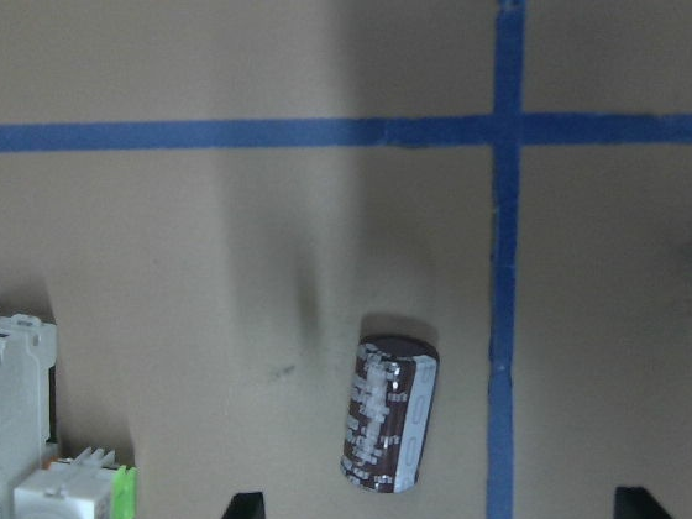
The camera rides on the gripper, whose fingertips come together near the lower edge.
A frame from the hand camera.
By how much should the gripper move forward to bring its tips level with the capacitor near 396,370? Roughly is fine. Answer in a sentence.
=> I'd say 38 mm.
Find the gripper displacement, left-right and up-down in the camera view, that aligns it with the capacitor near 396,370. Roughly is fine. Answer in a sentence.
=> Move 10 mm to the left and 29 mm up to align with the capacitor near 396,370.
